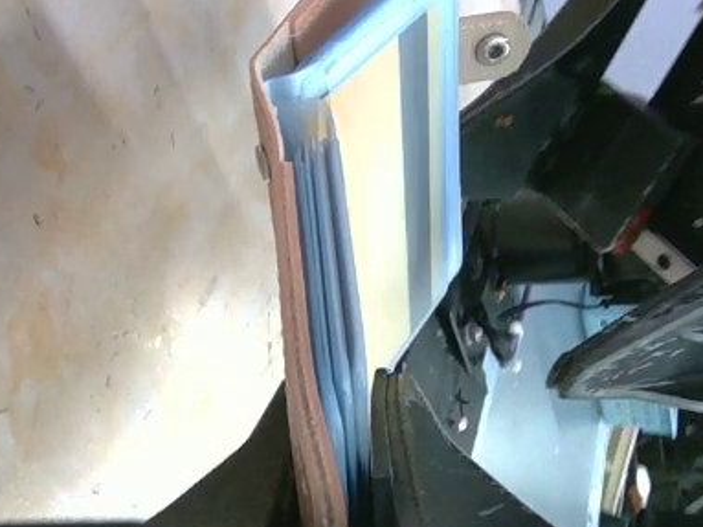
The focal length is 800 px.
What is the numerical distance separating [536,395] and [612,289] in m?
0.215

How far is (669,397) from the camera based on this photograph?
224mm

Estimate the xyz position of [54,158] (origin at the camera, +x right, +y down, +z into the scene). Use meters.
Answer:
(-0.075, -0.026, 0.201)

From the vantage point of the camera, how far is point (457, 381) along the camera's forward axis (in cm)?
46.9

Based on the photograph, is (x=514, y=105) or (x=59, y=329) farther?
(x=514, y=105)

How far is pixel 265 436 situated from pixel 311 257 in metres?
0.029

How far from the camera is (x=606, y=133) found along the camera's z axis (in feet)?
0.937

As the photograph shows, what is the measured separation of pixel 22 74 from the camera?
0.631ft

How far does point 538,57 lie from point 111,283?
0.159 meters

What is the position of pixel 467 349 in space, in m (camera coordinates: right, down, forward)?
(0.069, 0.052, 0.472)

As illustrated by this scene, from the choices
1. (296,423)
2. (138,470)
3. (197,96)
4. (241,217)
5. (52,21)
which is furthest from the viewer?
(241,217)

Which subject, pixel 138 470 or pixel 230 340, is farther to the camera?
pixel 230 340

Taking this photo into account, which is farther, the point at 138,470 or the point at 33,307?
the point at 138,470

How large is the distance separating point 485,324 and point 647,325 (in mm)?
298

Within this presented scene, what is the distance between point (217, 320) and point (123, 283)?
0.047 meters

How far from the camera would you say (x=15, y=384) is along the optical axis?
187 millimetres

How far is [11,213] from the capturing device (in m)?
0.188

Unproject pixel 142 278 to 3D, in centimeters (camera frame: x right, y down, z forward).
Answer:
(-6.1, 0.4, 23.0)

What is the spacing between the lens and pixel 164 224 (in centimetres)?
23.9

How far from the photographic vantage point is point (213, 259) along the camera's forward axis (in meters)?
0.262

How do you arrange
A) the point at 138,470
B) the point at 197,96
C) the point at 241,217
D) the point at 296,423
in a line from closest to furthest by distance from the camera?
the point at 296,423 < the point at 138,470 < the point at 197,96 < the point at 241,217

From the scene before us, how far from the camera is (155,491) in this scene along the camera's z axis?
23.1cm

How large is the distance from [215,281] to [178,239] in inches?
0.92
